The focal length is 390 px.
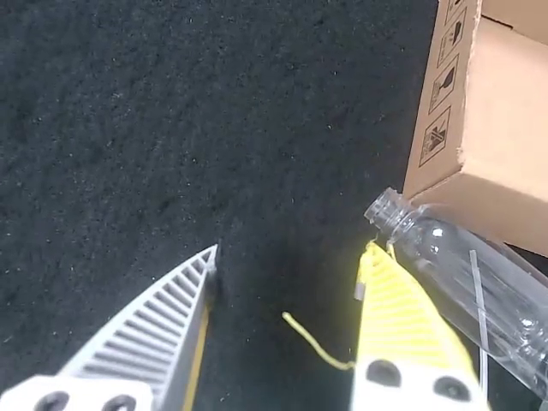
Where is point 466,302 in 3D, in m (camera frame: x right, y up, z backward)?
(0.084, -0.042, -0.163)

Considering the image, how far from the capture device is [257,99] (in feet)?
0.70

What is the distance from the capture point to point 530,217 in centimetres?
16.8

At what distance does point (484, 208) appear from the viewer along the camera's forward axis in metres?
0.17

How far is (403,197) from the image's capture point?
0.20 m

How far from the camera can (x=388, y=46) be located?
23.6cm

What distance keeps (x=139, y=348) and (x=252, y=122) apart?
0.14 meters

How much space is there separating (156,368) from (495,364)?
16.9cm

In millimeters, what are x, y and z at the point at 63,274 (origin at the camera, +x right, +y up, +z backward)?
(-89, -33, -174)

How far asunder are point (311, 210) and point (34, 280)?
13.1 centimetres

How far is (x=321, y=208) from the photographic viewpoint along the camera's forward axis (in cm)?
19.8

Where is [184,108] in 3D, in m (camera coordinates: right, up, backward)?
(-0.042, 0.049, -0.206)

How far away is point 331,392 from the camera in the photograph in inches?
6.80

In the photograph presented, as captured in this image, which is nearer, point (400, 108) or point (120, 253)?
point (120, 253)

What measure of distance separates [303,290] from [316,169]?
0.207 feet

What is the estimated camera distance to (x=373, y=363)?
0.263 feet

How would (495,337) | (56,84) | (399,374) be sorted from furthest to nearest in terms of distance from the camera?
1. (56,84)
2. (495,337)
3. (399,374)

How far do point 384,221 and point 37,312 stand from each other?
15.7 cm

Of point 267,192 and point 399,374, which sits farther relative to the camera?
point 267,192

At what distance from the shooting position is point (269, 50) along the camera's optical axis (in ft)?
0.74

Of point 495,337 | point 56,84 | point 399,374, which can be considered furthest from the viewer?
point 56,84

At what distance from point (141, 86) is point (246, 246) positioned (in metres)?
0.10
